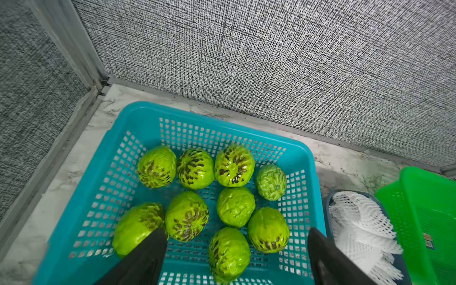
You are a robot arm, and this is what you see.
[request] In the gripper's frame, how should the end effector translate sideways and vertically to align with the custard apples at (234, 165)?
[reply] 0.3 centimeters to the right; 6.7 centimeters down
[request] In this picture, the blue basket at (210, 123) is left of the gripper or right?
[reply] left
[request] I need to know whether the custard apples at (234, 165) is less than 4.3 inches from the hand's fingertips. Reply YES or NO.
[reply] NO
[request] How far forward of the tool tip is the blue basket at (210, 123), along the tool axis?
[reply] 21.0 centimeters
